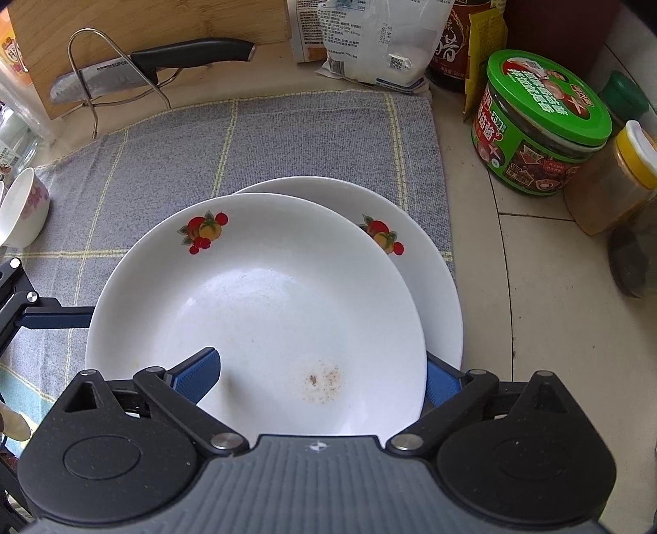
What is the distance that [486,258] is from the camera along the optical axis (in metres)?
0.190

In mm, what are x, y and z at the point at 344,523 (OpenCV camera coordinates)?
(4, 37, 36)

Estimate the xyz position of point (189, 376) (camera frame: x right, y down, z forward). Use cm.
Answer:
(-4.8, 3.5, 10.4)

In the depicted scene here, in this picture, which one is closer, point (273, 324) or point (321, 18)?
point (273, 324)

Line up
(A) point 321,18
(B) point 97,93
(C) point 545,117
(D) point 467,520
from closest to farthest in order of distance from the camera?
(D) point 467,520
(C) point 545,117
(A) point 321,18
(B) point 97,93

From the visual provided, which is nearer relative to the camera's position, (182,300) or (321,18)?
(182,300)

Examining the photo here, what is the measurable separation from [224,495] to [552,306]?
0.751 feet

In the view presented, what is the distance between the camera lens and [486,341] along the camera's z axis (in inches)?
6.96

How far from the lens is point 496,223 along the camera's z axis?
195mm

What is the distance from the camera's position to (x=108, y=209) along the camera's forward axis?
25.3 centimetres

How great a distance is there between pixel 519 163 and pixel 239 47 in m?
0.242

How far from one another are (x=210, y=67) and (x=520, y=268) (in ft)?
1.270

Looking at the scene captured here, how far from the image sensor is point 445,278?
13.5 cm

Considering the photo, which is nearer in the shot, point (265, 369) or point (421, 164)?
point (265, 369)

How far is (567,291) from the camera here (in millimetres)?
174

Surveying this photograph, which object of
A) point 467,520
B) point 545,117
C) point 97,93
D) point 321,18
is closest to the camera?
point 467,520

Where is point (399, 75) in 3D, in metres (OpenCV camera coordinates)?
(0.069, -0.173, 0.208)

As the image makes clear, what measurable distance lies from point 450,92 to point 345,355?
10.27 inches

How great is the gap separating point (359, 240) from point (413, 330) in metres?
0.045

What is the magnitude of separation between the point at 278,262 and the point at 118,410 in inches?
4.21

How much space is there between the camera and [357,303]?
136mm

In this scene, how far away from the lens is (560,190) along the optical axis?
193mm

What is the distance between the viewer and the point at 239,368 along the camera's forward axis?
5.81 inches
